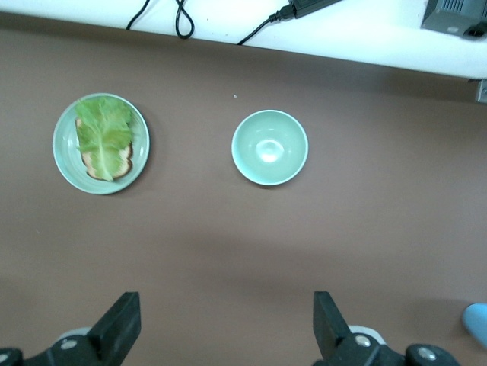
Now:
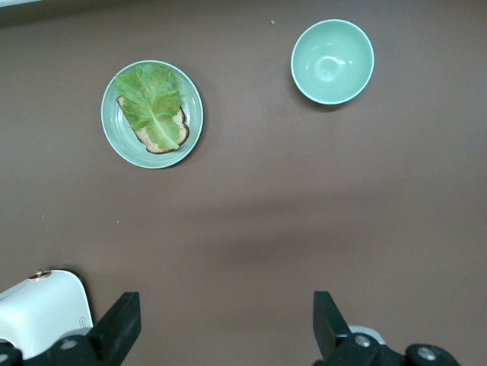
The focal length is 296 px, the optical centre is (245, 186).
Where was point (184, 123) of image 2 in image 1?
[129, 158]
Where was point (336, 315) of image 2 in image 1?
on the gripper
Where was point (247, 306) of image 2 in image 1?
[134, 353]
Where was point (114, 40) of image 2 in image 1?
[93, 68]
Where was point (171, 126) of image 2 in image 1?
[114, 158]
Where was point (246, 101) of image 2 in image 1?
[191, 157]
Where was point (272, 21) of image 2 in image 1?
[234, 95]
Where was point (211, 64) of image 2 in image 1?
[170, 115]
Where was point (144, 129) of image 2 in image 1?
[90, 153]
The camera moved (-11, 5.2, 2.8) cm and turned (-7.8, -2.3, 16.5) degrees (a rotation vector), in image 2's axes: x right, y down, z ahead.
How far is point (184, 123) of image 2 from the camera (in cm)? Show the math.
Match in image 1: (129, 158)
Lens distortion: small
Without the rotation = (129, 158) rotated by (7.8, 2.3, -16.5) degrees = (132, 151)
Disparity in x = 132 - 184 = -52 px
Pixels from centre = 132 - 245 = -113 px
Depth = (focal length * move right - pixels from centre * move ahead) / disparity = (296 * (-11) - (-113) * 2.8) / (-52) = (-3256 - (-316.4)) / (-52) = -2939.6 / (-52) = 56.5 cm
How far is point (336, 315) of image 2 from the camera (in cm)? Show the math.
Match in image 1: it moves with the camera, so can't triangulate
Depth by eye ≈ 12.3 cm
